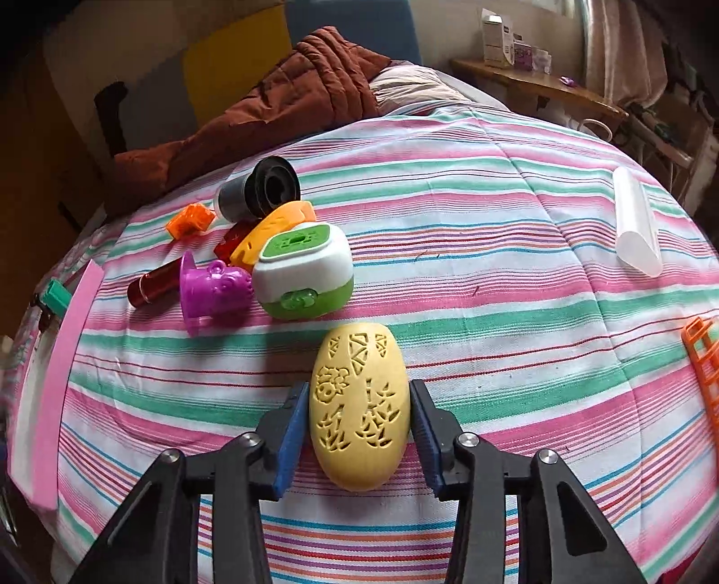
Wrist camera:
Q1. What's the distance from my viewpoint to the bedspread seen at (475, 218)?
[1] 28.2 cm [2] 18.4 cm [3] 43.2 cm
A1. [2]

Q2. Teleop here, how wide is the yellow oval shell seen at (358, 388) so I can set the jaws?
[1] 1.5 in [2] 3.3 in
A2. [1]

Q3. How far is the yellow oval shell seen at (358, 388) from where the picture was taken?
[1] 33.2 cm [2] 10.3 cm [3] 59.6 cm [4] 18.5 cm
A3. [2]

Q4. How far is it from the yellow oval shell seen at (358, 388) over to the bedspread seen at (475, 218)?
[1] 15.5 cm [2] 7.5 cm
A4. [1]

